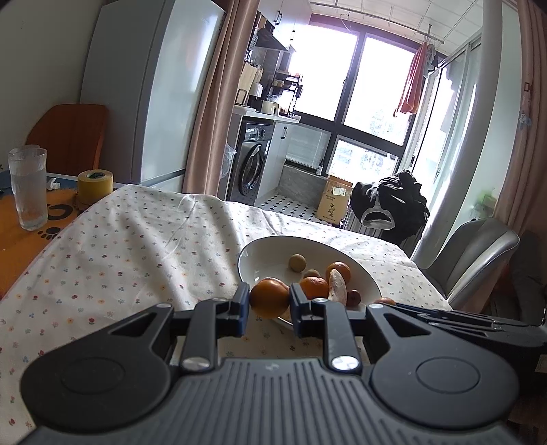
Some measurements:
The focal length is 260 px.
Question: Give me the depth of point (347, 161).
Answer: 278.0 cm.

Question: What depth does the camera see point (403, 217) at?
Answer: 116.4 cm.

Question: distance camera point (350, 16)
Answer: 198.6 cm.

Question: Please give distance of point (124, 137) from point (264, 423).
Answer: 109.1 cm.

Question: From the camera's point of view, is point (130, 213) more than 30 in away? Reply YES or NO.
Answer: NO.

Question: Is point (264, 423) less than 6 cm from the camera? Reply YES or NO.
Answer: YES.

